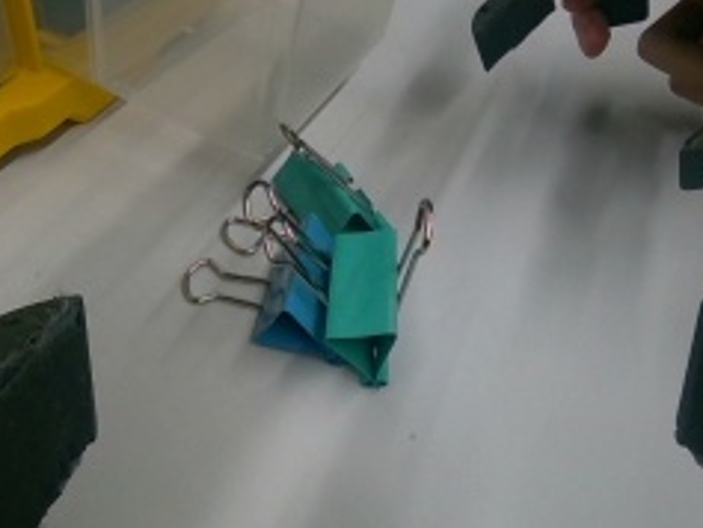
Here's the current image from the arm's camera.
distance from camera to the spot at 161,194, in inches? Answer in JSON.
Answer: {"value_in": 9.2}
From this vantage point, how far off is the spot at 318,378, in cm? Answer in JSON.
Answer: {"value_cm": 19.4}
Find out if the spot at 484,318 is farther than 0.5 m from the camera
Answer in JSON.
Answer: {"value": false}
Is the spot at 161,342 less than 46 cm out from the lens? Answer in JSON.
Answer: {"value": true}
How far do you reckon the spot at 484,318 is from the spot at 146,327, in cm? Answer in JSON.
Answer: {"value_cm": 11.3}
